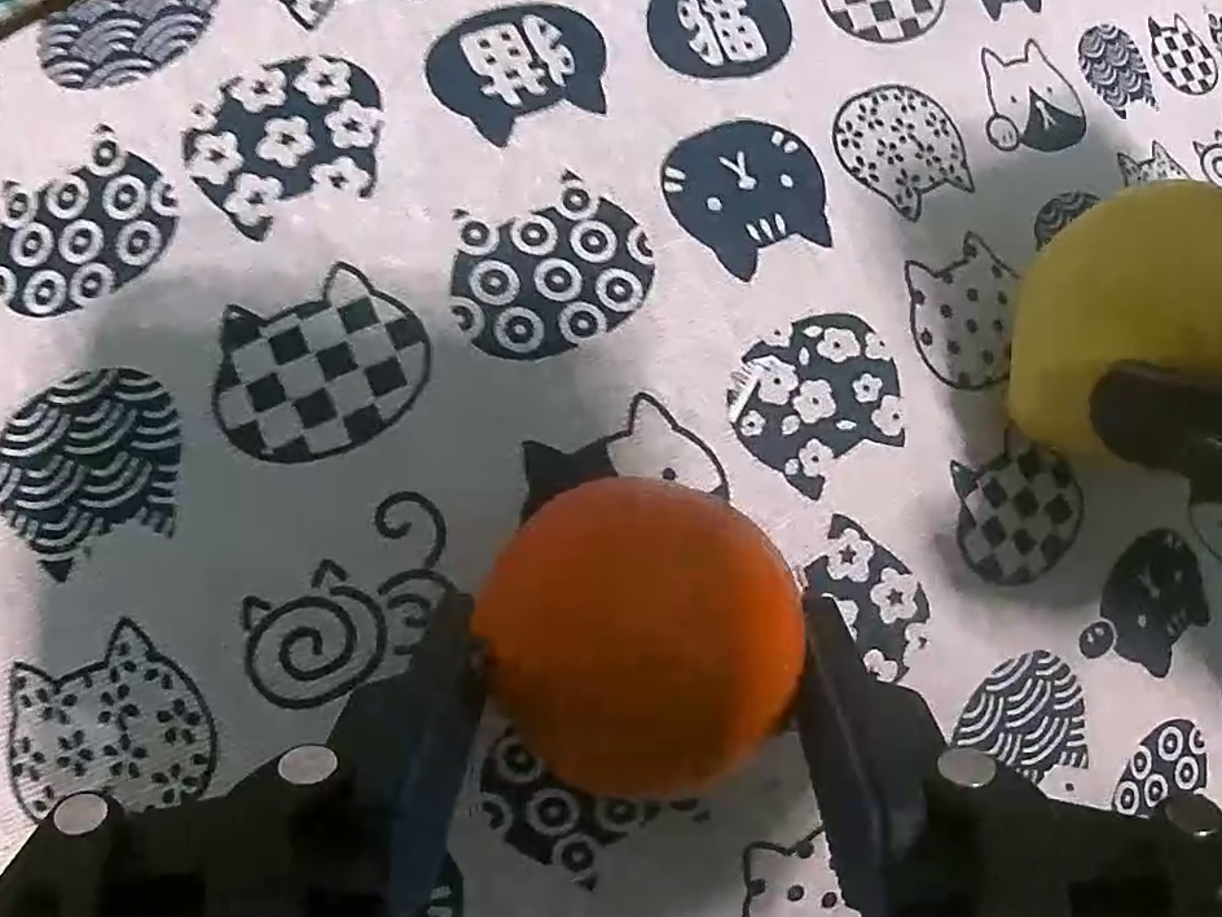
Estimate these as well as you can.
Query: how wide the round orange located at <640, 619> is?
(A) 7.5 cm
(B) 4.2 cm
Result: (B) 4.2 cm
